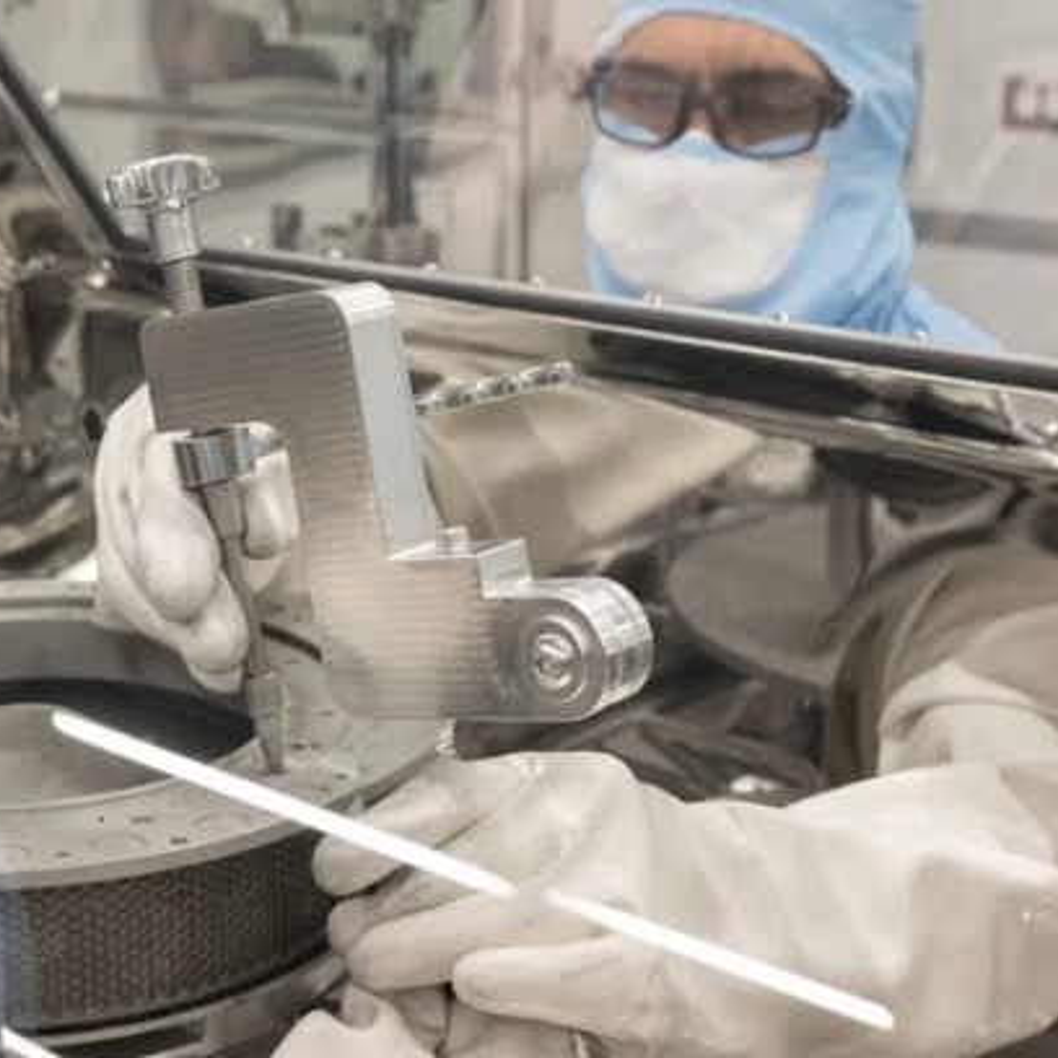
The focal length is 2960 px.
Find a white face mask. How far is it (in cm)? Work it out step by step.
Location: (698, 219)
Endpoints: (584, 216), (810, 219)
Apparent size = √((810 − 584)² + (219 − 216)²) = 226 px
True size ≈ 13.2 cm
Distance from the camera = focal length × true size / apparent size = 2960 × 13.2 / 226 = 172.9 cm
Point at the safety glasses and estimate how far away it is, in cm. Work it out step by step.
Location: (724, 107)
Endpoints: (589, 102), (844, 117)
Apparent size = √((844 − 589)² + (117 − 102)²) = 255 px
True size ≈ 15.4 cm
Distance from the camera = focal length × true size / apparent size = 2960 × 15.4 / 255 = 178.8 cm
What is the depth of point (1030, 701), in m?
1.367
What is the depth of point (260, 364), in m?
1.126
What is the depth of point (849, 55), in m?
1.804
